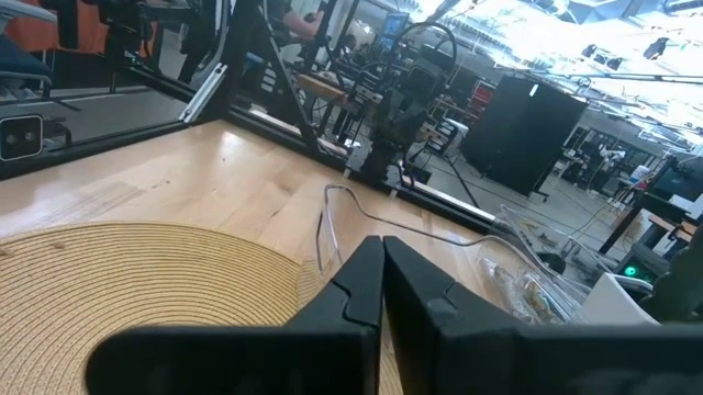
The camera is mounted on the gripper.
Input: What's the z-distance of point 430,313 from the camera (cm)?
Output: 6.6 cm
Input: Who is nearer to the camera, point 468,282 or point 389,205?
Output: Point 468,282
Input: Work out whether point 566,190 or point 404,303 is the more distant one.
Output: Point 566,190
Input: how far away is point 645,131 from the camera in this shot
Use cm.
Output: 448.5 cm
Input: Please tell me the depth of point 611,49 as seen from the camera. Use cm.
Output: 451.8 cm
